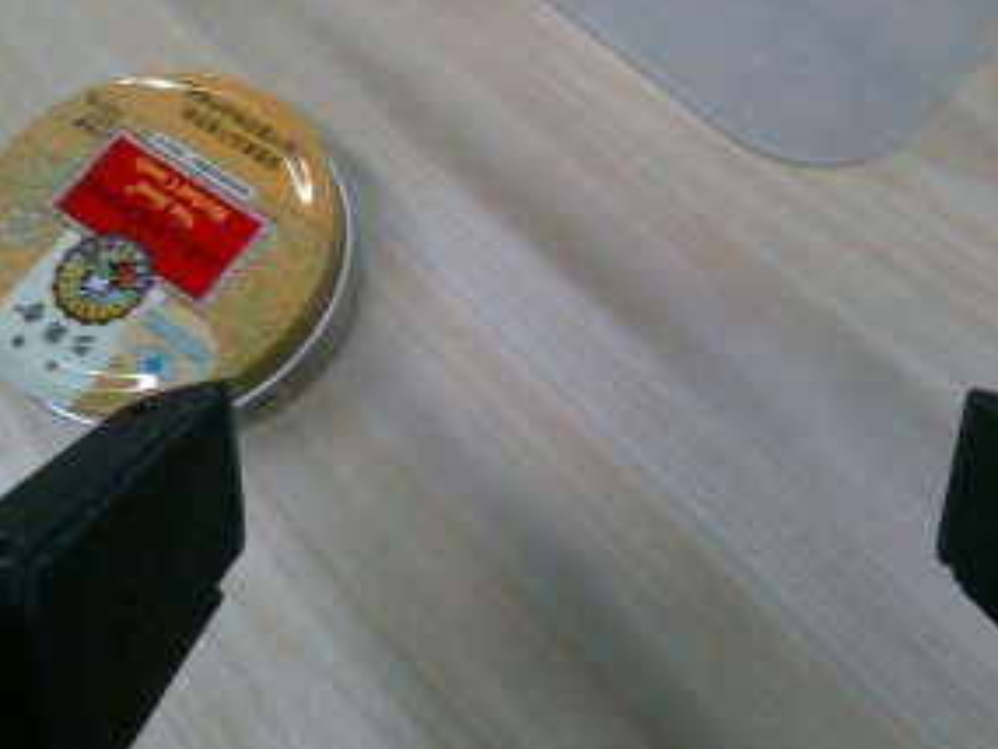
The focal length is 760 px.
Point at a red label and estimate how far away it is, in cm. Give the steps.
Location: (134, 201)
Opposite edges: (140, 243), (185, 176)
Span in the image = sqrt((185 - 140)^2 + (243 - 176)^2) = 81 px
Real span: about 1.5 cm
Distance = focal length * real span / span in the image = 760 * 1.5 / 81 = 14.1 cm
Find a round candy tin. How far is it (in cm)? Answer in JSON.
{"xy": [155, 257], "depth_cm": 13.5}
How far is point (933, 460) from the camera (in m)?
0.14
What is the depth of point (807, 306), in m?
0.15
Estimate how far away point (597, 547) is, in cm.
14.0
